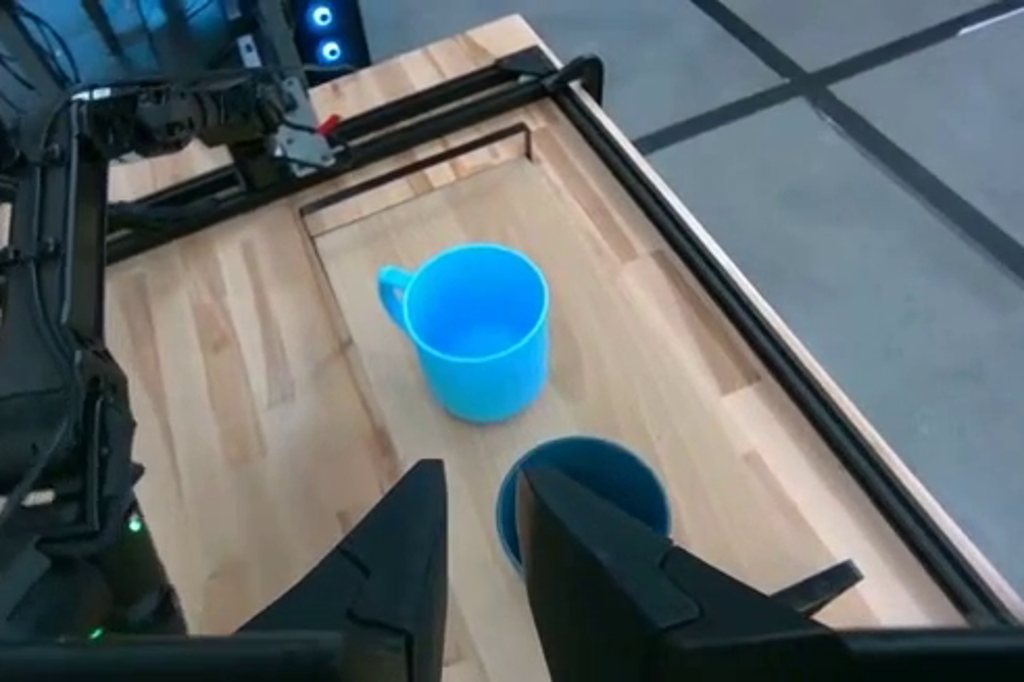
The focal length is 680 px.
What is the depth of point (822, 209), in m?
1.751
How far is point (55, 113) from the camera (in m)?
0.380
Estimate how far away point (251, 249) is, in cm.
79.1
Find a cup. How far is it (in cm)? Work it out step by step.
Location: (466, 303)
Edge pixels: (451, 248), (501, 420)
Size in pixels = √((501 - 451)² + (420 - 248)²) = 179 px
Actual size ≈ 11.5 cm
Depth = focal length · actual size / size in pixels = 680 · 11.5 / 179 = 43.7 cm
